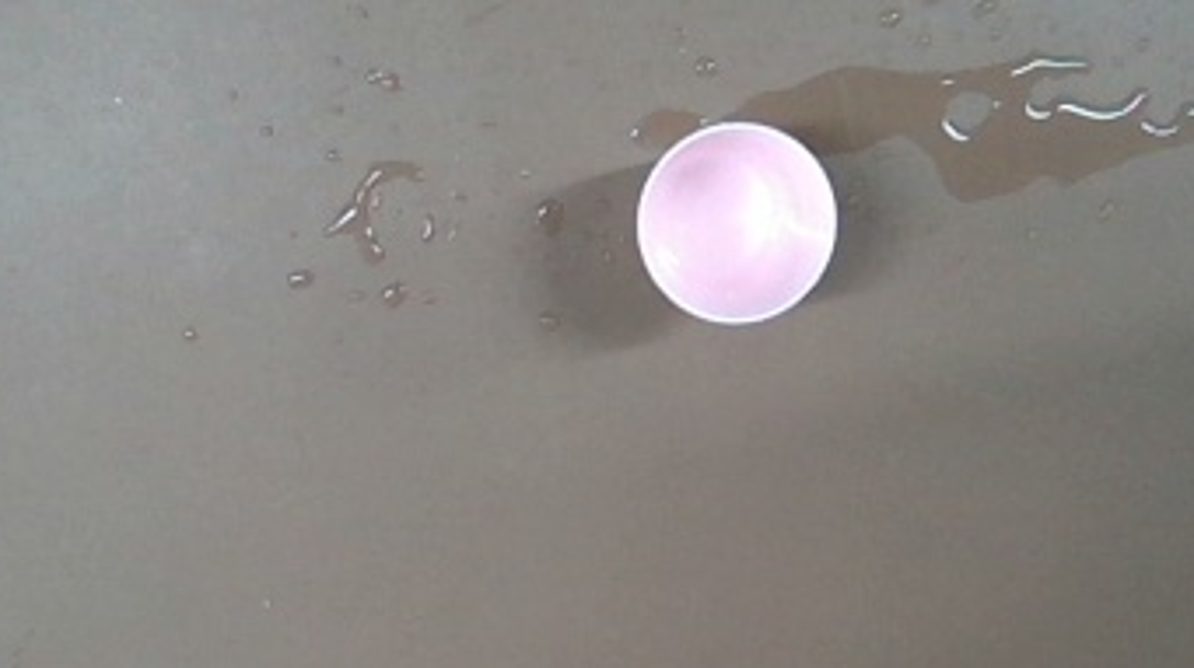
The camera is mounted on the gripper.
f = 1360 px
Q1. I'm about to grab the pink cup. How wide is it? Round it. Tell me briefly.
A1. The physical width of the pink cup comes out to 8 cm.

Q2. Tell me the distance from the viewpoint to the pink cup. Round it. Tell me briefly.
A2. The distance from the camera to the pink cup is 59 cm.

